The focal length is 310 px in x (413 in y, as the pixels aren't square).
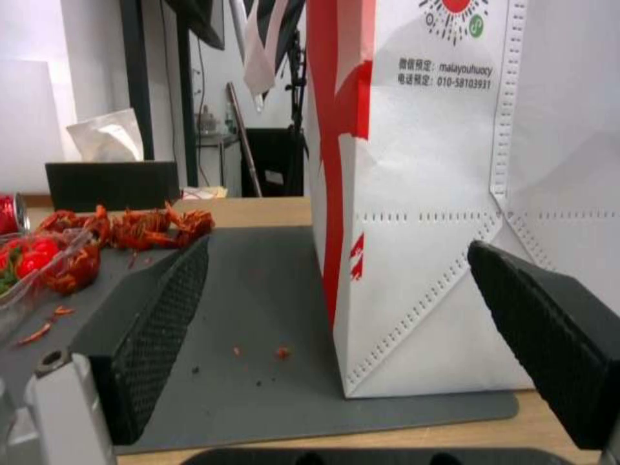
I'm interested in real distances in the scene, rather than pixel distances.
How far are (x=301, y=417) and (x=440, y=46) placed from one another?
7.00 inches

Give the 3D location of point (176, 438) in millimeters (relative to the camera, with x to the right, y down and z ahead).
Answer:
(-84, 93, 190)

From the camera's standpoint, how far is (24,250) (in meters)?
0.33

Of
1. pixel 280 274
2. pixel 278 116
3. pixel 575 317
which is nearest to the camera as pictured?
pixel 575 317

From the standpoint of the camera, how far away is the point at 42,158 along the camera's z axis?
0.69 metres

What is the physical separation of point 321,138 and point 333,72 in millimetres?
47

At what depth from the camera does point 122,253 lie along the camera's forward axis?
1.419 feet

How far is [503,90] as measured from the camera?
16.6cm

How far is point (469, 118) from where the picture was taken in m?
0.17

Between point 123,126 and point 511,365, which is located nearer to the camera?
point 511,365

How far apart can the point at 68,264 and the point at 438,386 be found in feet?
1.22

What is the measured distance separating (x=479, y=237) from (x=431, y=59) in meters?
0.08

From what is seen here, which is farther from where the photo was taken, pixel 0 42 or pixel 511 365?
pixel 0 42

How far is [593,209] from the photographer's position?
0.17m

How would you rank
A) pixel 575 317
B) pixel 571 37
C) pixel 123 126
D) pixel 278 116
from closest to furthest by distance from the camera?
pixel 575 317
pixel 571 37
pixel 123 126
pixel 278 116

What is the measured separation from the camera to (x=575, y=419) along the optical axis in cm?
7.6

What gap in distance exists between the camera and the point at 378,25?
0.16 meters

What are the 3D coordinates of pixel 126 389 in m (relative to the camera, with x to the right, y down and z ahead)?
(-0.044, 0.027, 0.073)

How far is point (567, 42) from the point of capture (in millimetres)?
162

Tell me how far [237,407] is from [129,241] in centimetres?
31.7

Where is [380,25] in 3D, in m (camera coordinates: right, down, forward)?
(0.033, -0.077, 0.156)

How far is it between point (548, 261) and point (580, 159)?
0.146 feet
